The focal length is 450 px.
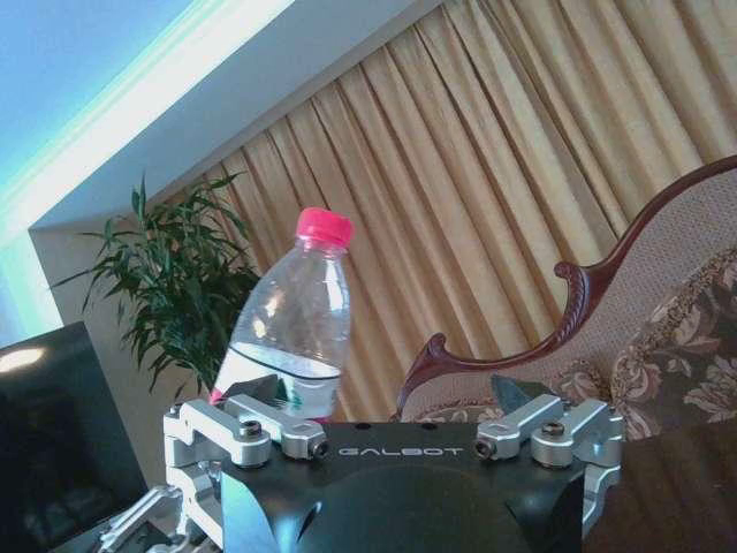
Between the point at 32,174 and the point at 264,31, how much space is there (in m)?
1.539

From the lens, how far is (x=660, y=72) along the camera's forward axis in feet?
6.270

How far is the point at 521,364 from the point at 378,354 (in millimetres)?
1023

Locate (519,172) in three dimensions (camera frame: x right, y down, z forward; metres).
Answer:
(0.738, -0.508, 2.128)

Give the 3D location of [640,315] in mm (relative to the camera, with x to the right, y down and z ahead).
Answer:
(909, 117, 1470)

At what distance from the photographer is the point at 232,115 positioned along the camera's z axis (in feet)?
7.537

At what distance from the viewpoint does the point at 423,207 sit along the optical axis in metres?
2.369

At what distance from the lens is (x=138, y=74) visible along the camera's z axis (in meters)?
1.985

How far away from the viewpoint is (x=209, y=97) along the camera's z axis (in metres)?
2.041

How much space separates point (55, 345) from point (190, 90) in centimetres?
140.7

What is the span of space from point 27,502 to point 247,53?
221.9cm

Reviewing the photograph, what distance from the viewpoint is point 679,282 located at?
133.4 centimetres

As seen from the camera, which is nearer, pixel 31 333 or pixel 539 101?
pixel 539 101

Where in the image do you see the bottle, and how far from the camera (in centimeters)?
(289, 326), 24.1 centimeters

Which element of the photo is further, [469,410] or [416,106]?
[416,106]

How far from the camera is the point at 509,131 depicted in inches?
84.02

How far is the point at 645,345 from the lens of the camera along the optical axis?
4.311 feet

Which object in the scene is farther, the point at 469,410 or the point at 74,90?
the point at 74,90
